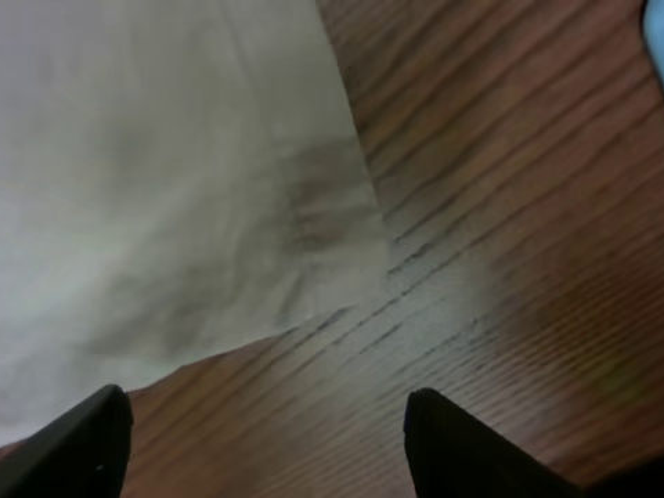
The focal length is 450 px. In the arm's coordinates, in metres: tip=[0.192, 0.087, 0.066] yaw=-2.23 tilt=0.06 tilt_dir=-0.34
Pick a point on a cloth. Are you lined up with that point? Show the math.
Cloth: at (103, 209)
Where the gripper would land: (272, 269)
Error right in the picture ≈ -0.061 m
Error up in the picture ≈ 0.021 m
Picture right, in the arm's axes = (cos(yaw), sin(yaw)) = (cos(-2.23), sin(-2.23)) = (-0.612, -0.790)
Picture up, in the arm's axes = (-sin(yaw), cos(yaw)) = (0.790, -0.612)
Move = error right · picture right + error up · picture up = -0.061 · (-0.612, -0.790) + 0.021 · (0.790, -0.612) = (0.054, 0.035) m
Goal = tip + move = (0.192, 0.087) + (0.054, 0.035) = (0.246, 0.122) m
Length of the move = √(0.054² + 0.035²) = 0.064 m
Lined up (within 0.02 m)? 0.064 ≥ 0.02, so no
